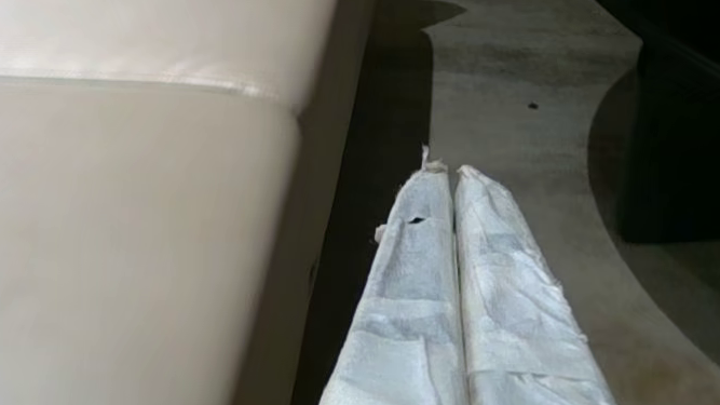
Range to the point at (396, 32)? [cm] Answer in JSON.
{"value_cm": 148.6}
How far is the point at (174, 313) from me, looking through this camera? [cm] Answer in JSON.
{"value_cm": 39.7}
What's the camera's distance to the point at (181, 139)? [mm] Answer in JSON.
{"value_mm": 522}
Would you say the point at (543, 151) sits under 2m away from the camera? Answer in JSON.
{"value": true}
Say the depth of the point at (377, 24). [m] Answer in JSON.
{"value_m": 1.516}
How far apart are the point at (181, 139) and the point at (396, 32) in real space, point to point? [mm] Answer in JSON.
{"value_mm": 1034}
